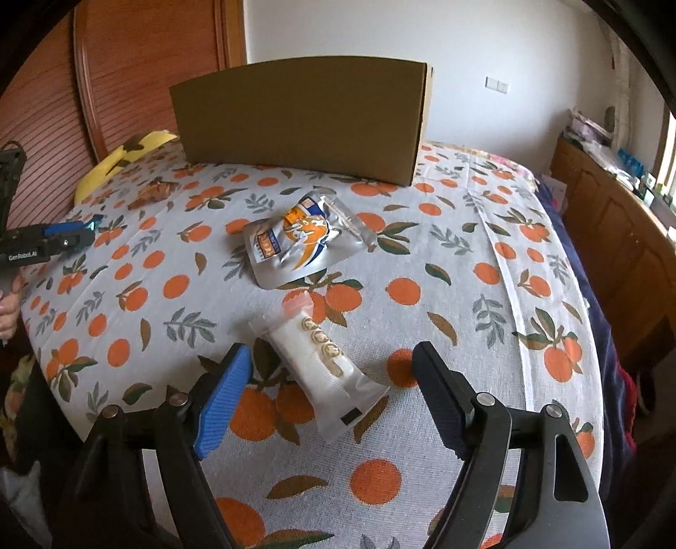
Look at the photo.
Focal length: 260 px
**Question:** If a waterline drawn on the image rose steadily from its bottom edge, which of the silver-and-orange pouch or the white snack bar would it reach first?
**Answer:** the white snack bar

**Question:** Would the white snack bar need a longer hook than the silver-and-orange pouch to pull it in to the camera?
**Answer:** no

